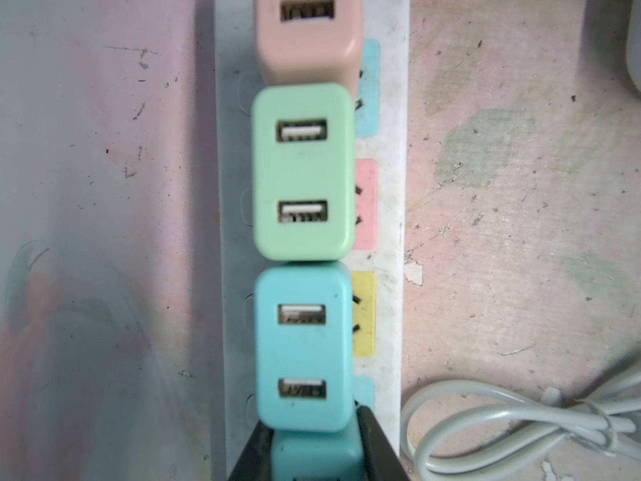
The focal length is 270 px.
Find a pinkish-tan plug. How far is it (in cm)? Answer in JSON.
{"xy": [308, 37], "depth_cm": 6.5}
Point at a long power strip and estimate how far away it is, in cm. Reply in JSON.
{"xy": [392, 208], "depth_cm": 10.8}
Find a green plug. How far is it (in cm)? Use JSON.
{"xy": [301, 171], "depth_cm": 6.7}
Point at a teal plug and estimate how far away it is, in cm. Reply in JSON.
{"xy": [303, 348], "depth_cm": 7.0}
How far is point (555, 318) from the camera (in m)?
0.134
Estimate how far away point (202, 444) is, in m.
0.153
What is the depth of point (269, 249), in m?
0.068
